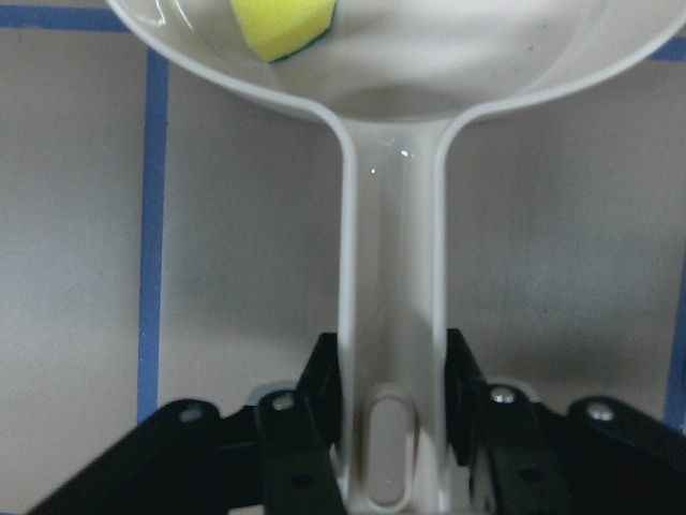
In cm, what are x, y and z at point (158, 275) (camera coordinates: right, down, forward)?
(-8.5, 0.8, 22.3)

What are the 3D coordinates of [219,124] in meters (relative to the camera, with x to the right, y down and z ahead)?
(-0.058, -0.059, 0.222)

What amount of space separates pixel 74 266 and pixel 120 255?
0.072 ft

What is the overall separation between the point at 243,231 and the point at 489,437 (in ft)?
0.509

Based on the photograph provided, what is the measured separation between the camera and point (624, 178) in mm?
216

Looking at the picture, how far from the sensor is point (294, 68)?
0.202 meters

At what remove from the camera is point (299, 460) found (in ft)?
0.285

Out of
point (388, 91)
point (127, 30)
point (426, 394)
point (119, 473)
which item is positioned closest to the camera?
point (119, 473)

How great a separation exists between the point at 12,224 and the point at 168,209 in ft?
0.241

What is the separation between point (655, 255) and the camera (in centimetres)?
21.4

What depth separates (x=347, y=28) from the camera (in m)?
0.200

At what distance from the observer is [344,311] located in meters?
0.142

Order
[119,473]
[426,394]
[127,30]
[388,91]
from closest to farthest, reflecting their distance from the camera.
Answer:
[119,473] → [426,394] → [388,91] → [127,30]

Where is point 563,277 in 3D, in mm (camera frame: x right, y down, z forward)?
(94, 9, 216)

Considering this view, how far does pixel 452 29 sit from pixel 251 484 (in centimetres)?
17.9

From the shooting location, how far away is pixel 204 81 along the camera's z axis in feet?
0.733

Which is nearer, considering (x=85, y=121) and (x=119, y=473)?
(x=119, y=473)

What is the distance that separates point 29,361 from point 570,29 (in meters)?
0.269

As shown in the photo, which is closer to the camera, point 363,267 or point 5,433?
point 363,267

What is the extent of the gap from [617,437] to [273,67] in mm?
174

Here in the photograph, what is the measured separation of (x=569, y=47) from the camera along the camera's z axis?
190 mm

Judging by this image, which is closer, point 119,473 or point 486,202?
point 119,473

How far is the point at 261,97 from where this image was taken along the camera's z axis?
150mm
